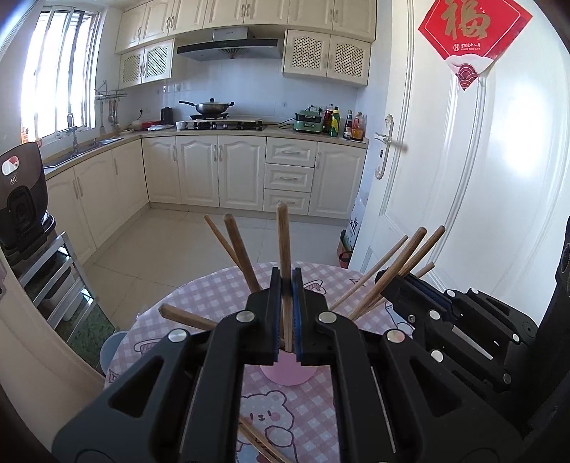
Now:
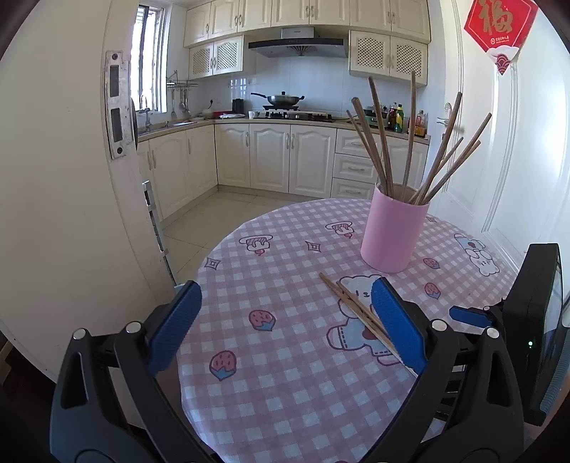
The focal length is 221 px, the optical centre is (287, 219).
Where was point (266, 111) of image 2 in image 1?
[194, 121]
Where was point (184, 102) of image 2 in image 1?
[113, 114]
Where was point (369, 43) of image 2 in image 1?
[307, 42]
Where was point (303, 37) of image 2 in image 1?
[236, 38]
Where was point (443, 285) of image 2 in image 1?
hidden
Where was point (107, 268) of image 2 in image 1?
out of view
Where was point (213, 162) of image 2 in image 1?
[142, 179]
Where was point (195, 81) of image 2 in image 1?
[125, 90]
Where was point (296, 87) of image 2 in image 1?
[227, 92]
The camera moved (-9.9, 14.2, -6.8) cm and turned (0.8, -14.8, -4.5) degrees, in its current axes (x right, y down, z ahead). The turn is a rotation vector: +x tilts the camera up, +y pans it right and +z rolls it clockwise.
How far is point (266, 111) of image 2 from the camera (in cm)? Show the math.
Match in image 1: (194, 121)
Lens distortion: too large to triangulate
Depth ≈ 191.6 cm
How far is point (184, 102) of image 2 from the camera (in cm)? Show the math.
Match in image 1: (113, 114)
Lens distortion: too large to triangulate
Depth ≈ 208.4 cm
